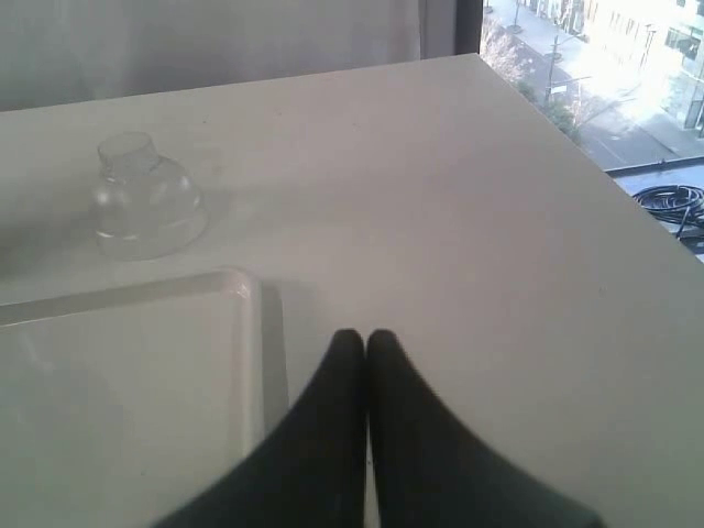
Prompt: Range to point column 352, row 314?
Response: 37.5 cm

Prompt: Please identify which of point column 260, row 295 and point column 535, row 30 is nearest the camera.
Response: point column 260, row 295

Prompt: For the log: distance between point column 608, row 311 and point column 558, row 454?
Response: 12.0 cm

